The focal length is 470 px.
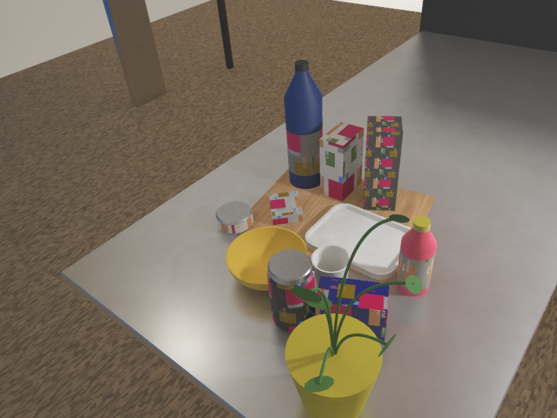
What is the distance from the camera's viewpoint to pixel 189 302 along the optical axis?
0.921 meters

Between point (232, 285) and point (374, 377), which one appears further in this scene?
point (232, 285)

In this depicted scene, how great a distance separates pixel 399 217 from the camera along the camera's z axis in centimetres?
49.1

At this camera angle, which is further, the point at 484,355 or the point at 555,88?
the point at 555,88

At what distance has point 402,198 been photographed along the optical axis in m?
1.127

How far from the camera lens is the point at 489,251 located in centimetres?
96.8

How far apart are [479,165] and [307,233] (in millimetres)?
517

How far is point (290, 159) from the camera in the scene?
3.786 ft

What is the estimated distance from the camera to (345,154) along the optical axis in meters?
1.059

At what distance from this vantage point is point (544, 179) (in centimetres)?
114.4

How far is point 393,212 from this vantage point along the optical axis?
42.79 inches

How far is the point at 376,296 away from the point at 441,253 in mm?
254

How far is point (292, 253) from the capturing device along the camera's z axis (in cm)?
80.8

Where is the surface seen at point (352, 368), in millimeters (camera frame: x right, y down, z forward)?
(102, 219, 644)

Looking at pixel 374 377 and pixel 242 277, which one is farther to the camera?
pixel 242 277

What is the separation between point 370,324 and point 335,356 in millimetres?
158

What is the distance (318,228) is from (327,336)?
39.6 centimetres

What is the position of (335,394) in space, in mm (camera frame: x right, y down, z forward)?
(75, 244, 616)

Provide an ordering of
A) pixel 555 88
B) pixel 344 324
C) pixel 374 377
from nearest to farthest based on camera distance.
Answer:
pixel 374 377 < pixel 344 324 < pixel 555 88

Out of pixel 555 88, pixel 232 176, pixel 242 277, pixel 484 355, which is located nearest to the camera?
pixel 484 355

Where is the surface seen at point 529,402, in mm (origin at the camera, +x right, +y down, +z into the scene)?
(899, 692, 1679)

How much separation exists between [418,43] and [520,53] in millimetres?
382

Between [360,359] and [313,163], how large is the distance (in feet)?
1.915
